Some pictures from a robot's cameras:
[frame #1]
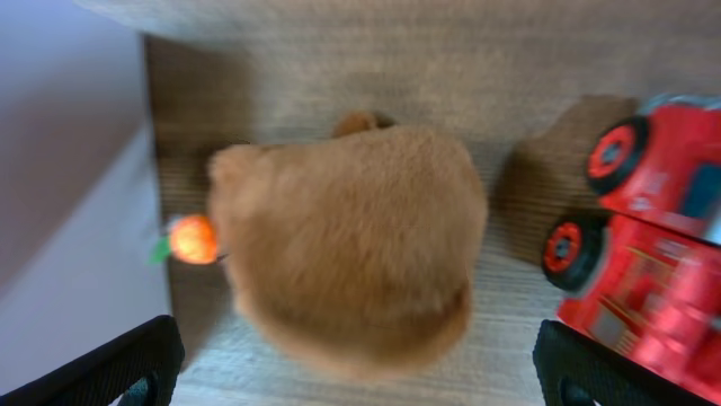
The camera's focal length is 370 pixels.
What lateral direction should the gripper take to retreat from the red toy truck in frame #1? left
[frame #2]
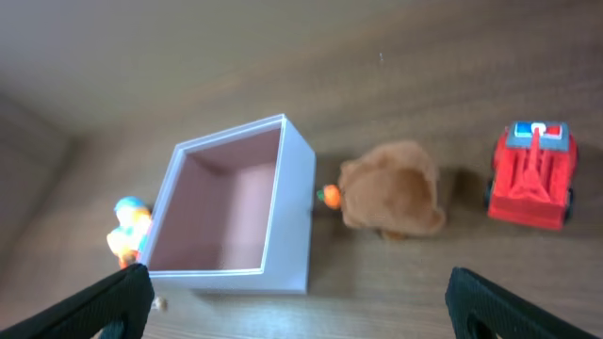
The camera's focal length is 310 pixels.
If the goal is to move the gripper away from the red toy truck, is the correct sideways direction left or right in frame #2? left
